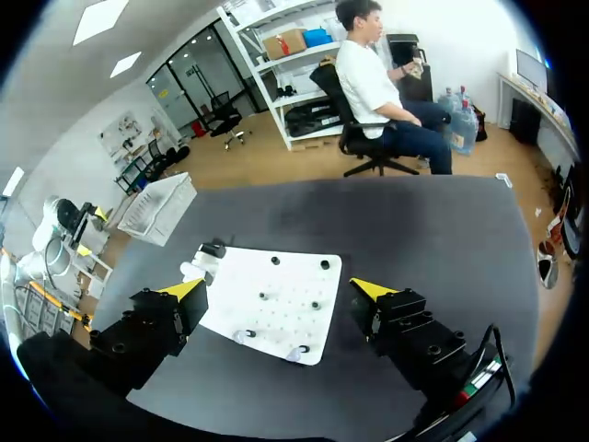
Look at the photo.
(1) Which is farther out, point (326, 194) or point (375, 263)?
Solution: I'd go with point (326, 194).
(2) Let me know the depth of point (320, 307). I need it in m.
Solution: Roughly 0.233m from the viewpoint.
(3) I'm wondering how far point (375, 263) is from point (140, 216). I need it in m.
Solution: Looks like 0.840m.
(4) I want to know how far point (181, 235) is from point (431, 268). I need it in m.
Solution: It's about 0.553m.
